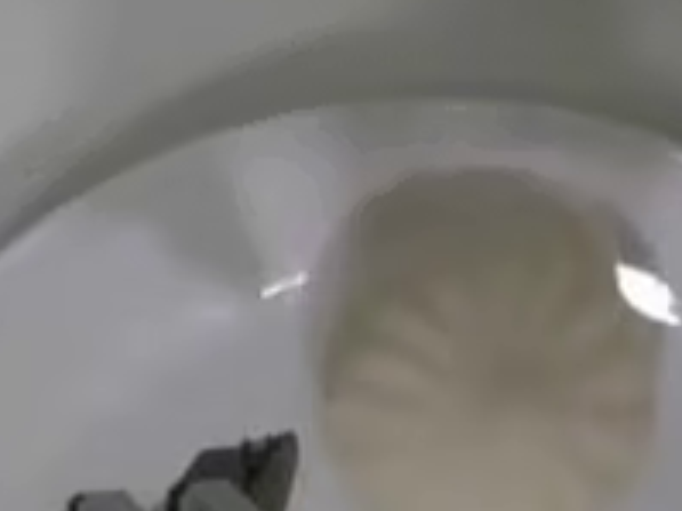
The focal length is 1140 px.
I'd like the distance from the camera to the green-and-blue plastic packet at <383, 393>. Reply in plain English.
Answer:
This photo doesn't show any green-and-blue plastic packet.
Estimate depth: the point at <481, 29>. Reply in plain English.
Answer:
Depth: 28.4 cm.
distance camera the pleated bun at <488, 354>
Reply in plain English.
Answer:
Estimated at 24.4 cm.
